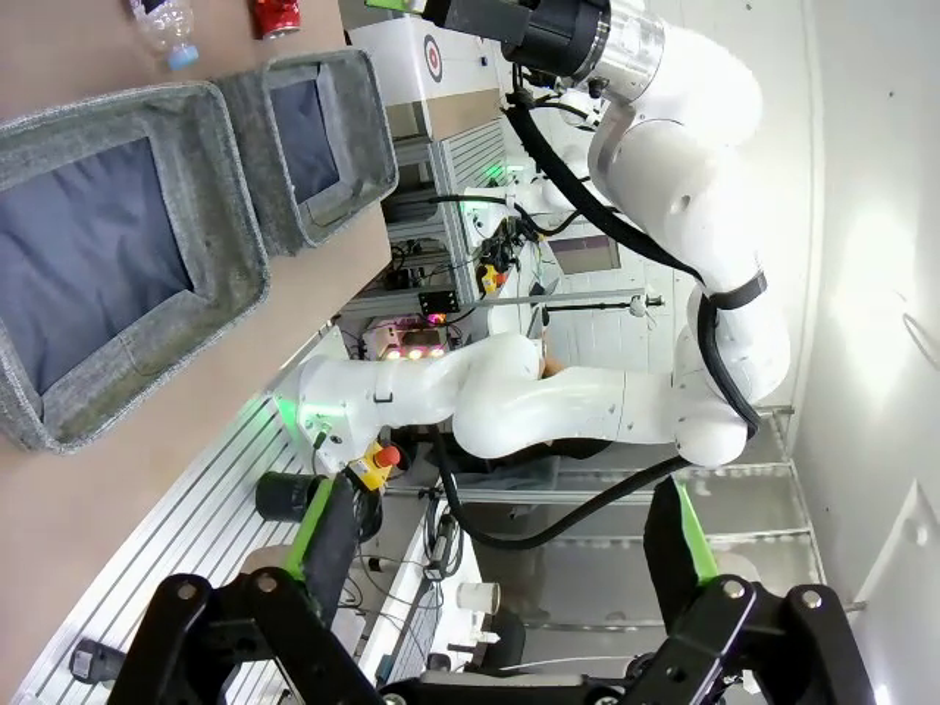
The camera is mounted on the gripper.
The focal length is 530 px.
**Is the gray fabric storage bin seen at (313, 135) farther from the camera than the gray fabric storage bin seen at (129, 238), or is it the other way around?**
the gray fabric storage bin seen at (313, 135)

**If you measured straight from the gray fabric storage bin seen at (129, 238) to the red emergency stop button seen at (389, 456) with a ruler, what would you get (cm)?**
69.3 cm

